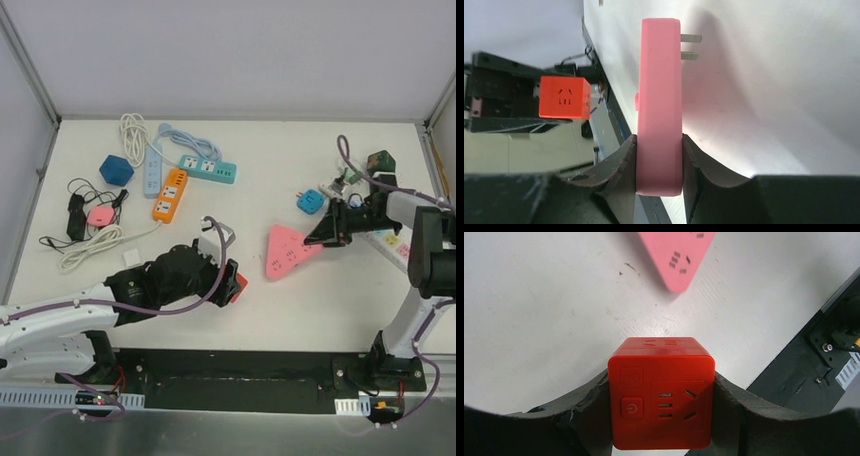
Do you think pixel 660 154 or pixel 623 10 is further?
pixel 623 10

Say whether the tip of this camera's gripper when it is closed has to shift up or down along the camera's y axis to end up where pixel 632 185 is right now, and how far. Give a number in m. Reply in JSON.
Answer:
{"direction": "down", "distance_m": 0.021}

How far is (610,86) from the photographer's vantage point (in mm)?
547

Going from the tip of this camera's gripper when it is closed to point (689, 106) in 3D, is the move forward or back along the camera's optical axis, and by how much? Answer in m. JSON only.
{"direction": "forward", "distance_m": 0.081}

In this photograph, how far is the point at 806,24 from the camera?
113mm

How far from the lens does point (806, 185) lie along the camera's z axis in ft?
0.11

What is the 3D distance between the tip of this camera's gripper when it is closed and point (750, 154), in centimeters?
7.6

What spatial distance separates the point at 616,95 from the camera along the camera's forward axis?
0.50 m

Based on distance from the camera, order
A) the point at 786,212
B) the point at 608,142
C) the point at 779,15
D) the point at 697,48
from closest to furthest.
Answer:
the point at 786,212 → the point at 779,15 → the point at 697,48 → the point at 608,142

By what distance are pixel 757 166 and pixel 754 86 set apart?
0.06m

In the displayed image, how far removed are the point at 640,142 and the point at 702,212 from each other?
0.210 ft

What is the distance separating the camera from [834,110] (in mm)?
108

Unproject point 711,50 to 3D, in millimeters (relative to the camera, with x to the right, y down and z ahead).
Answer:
(45, -57, 183)

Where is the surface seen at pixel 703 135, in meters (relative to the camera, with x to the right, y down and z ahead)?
(0.044, 0.023, 0.215)

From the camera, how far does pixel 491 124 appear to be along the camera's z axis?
27.5 cm

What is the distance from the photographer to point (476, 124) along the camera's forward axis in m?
0.27

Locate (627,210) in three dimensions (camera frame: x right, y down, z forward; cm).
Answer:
(-1.6, 4.6, 9.5)

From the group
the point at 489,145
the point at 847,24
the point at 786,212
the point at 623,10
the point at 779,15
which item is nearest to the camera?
the point at 786,212

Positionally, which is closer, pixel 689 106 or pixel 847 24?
pixel 847 24

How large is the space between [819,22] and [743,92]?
6.4cm

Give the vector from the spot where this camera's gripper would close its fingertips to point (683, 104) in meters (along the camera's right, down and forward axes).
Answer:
(0.026, -0.029, 0.091)

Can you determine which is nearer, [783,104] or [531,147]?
[783,104]

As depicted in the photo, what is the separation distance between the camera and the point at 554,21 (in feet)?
2.46

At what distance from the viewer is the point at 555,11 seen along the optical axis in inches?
28.78

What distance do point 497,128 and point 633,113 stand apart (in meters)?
0.22

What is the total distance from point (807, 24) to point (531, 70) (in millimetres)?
337

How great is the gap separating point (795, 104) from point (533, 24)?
880mm
